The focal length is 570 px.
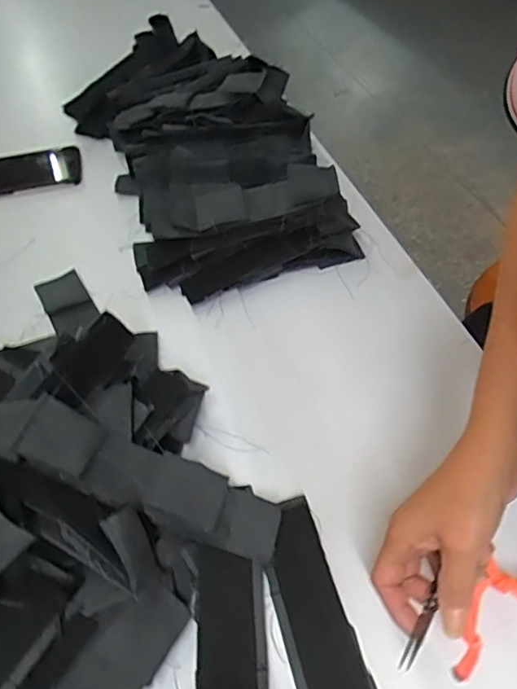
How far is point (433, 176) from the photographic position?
1.87 meters

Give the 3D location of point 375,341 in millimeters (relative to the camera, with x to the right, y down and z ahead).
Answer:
(116, -3, 559)

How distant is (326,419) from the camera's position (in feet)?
1.69

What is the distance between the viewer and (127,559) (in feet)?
1.15

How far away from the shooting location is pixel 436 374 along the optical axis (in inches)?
21.01

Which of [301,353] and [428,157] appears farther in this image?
[428,157]

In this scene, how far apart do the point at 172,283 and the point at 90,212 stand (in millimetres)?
182

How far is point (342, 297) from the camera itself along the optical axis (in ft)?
1.94

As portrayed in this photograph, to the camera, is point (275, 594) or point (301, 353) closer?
point (275, 594)

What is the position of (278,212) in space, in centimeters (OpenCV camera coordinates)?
(2.1, -13.3, 56.9)

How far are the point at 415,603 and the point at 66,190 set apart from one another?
2.051 feet

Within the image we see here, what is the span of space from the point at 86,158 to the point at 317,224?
36.8 cm

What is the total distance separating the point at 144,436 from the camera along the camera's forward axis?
44.5 cm

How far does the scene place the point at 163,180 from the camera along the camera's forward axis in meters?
0.62

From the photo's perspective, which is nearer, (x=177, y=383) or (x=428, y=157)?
(x=177, y=383)

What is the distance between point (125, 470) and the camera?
41.0 cm

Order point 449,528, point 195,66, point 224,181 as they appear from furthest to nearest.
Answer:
point 195,66 → point 224,181 → point 449,528

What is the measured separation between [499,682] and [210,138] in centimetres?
56.9

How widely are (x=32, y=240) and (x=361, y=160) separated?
4.633ft

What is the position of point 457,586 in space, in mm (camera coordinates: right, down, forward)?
(114, 139, 329)

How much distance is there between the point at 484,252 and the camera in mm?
1626

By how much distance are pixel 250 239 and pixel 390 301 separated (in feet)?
0.52

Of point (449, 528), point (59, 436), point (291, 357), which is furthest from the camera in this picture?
point (291, 357)
